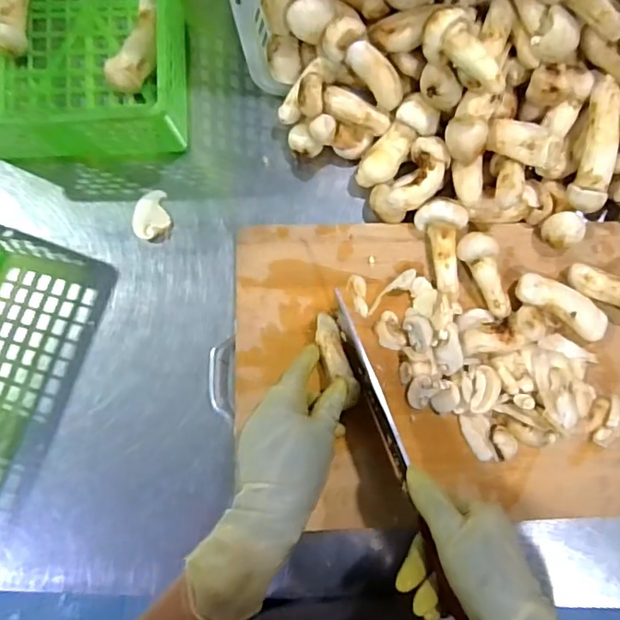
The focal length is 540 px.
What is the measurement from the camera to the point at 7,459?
1.749 feet

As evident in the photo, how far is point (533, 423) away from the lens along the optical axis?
0.446 meters

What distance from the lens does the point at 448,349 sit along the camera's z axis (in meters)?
0.466

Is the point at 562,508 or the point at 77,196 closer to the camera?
the point at 562,508

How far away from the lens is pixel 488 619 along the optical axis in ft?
1.048

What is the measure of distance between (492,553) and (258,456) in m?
0.173

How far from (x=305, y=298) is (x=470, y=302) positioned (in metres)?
0.155

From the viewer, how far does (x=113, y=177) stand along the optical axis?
566 millimetres

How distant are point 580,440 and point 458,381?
0.426ft

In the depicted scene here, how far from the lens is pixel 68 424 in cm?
53.1

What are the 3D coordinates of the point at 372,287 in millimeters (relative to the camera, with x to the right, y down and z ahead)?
(64, -20, 503)

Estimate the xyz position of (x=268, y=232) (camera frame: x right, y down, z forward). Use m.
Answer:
(-0.032, -0.070, 0.521)

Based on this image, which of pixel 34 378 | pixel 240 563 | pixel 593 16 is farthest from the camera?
pixel 34 378

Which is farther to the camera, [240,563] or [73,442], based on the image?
[73,442]

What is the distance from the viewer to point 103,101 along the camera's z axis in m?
0.577

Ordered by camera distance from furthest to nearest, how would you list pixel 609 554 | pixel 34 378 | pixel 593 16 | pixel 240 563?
pixel 34 378, pixel 609 554, pixel 593 16, pixel 240 563

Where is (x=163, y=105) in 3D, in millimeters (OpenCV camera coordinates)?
(-110, -163, 467)

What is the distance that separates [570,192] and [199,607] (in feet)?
1.447

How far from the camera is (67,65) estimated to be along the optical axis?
580 millimetres

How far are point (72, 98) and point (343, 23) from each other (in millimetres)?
284

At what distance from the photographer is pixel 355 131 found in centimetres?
50.8

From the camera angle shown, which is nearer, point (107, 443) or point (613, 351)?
point (613, 351)

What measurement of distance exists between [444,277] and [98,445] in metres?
0.350
